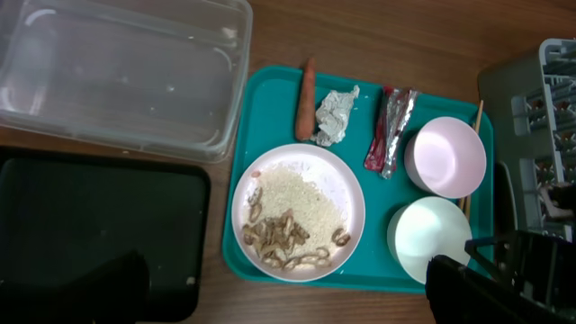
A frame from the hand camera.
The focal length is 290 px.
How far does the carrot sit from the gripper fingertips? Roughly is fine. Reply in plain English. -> The distance separating the carrot from the fingertips is 13 inches.
